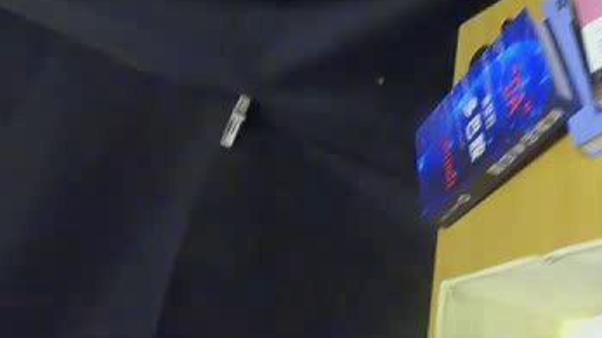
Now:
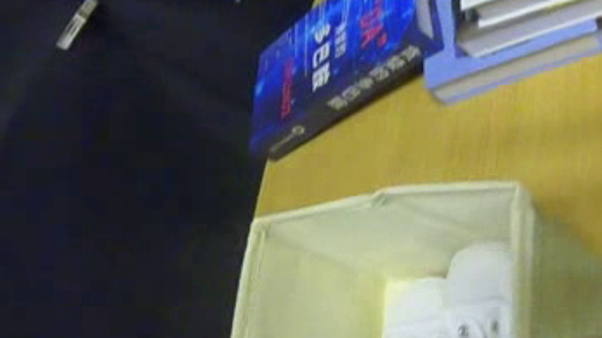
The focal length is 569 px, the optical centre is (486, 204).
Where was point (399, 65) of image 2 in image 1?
[546, 127]
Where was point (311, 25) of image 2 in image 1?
[458, 100]
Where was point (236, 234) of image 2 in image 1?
[423, 301]
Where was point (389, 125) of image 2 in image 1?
[546, 184]
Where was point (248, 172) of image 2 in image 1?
[425, 243]
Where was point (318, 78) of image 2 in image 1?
[475, 149]
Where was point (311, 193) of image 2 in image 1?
[485, 256]
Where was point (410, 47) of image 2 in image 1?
[553, 110]
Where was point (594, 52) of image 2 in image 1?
out of view
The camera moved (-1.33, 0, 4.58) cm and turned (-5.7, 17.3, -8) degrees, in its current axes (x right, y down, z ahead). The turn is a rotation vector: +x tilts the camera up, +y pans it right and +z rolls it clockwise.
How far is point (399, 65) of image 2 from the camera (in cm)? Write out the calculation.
Same point in image 1: (546, 127)
Lens distortion: too large to triangulate
Depth by eye ≈ 53.7 cm
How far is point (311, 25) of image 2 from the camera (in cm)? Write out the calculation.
Same point in image 1: (458, 100)
Lens distortion: too large to triangulate
Depth by eye ≈ 64.5 cm
